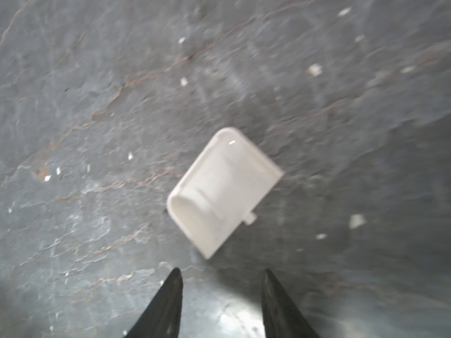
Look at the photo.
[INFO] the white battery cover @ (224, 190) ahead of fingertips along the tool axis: 28 millimetres.
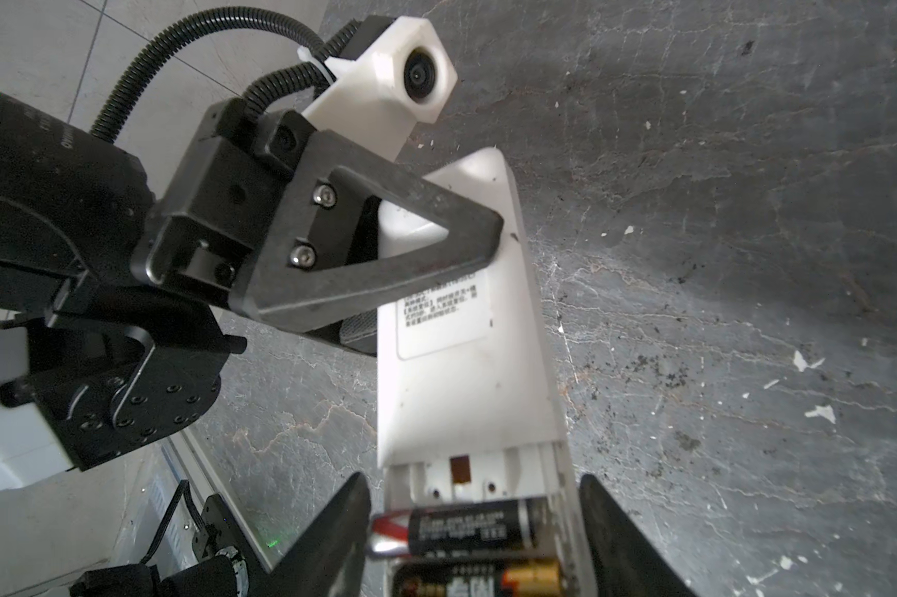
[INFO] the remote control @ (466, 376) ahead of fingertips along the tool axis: 12 millimetres.
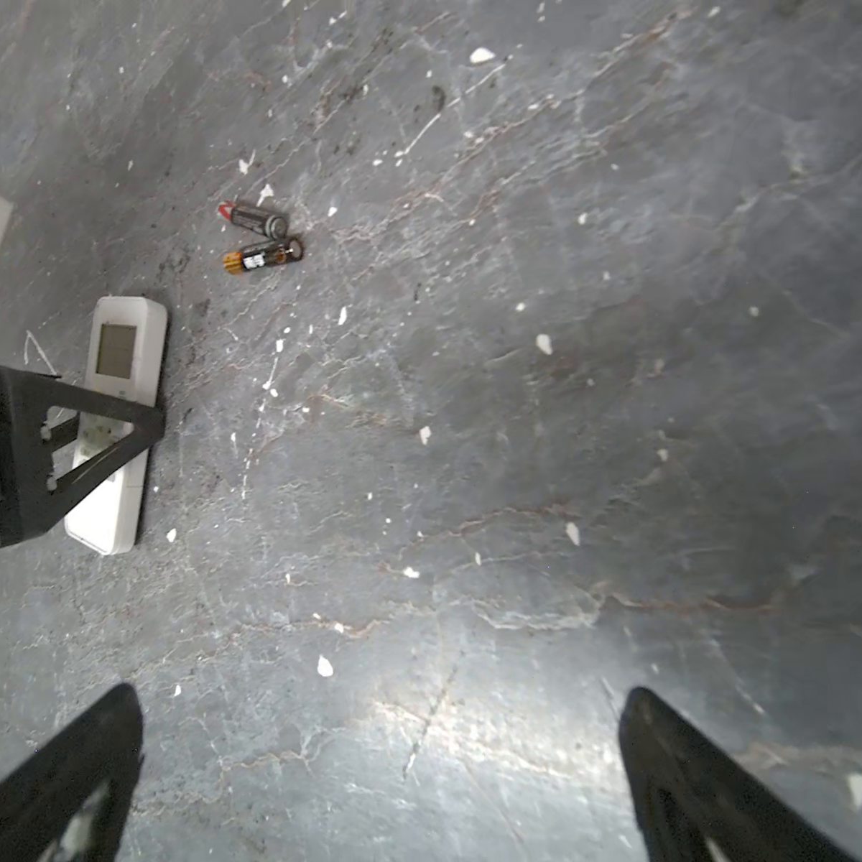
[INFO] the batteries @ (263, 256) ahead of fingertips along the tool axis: 169 millimetres.
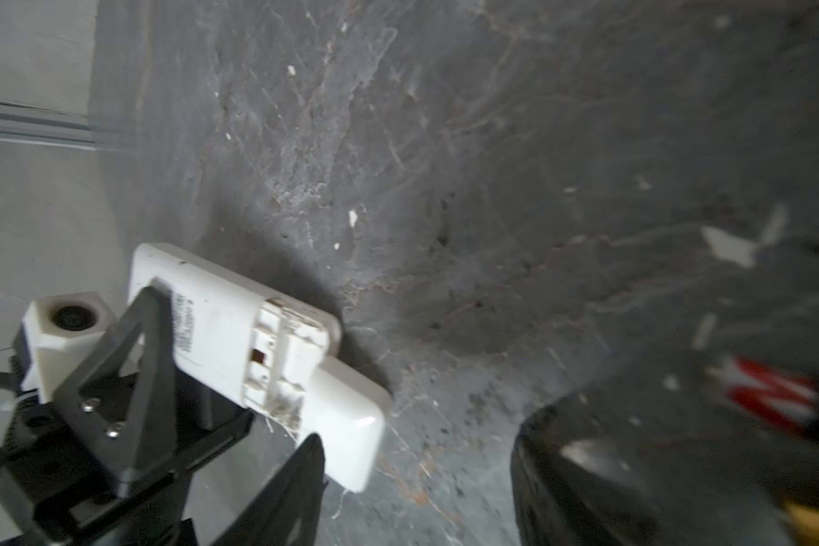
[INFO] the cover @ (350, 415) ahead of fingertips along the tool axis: 25 millimetres.
